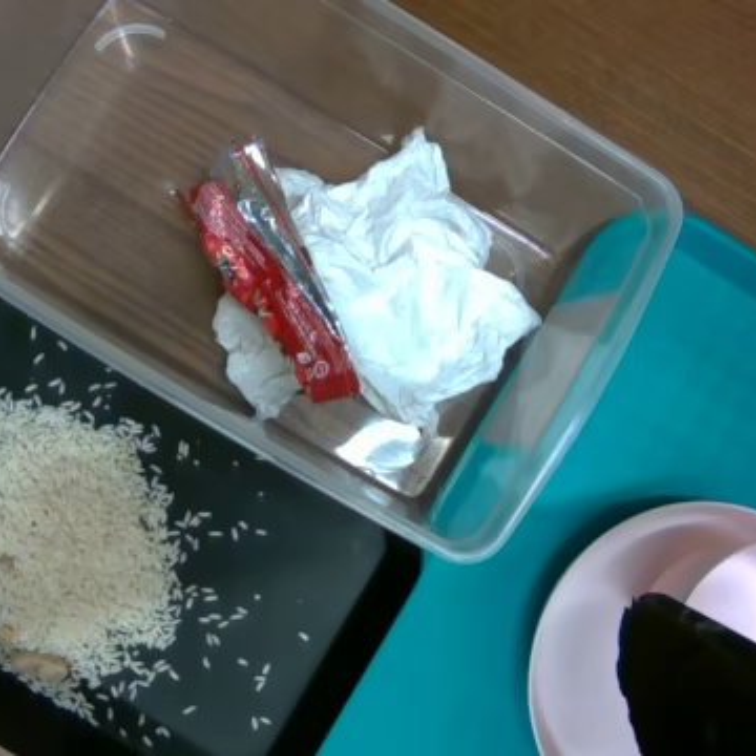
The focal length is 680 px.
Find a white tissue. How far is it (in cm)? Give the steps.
Location: (433, 316)
Opposite edges: (374, 166), (465, 392)
Size in the image = √((465 − 374)² + (392 − 166)²) = 244 px
True size ≈ 12.4 cm
Depth = focal length × true size ÷ size in the image = 680 × 12.4 ÷ 244 = 34.6 cm
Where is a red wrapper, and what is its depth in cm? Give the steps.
Location: (234, 202)
Opposite edges: (218, 166), (318, 402)
Size in the image = √((318 − 218)² + (402 − 166)²) = 256 px
True size ≈ 12.2 cm
Depth = focal length × true size ÷ size in the image = 680 × 12.2 ÷ 256 = 32.4 cm
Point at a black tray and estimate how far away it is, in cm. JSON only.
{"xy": [330, 570], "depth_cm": 36.2}
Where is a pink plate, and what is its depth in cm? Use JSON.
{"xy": [696, 532], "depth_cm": 36.3}
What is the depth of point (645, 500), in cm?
37.6
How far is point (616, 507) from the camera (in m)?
0.374
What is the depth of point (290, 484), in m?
0.364
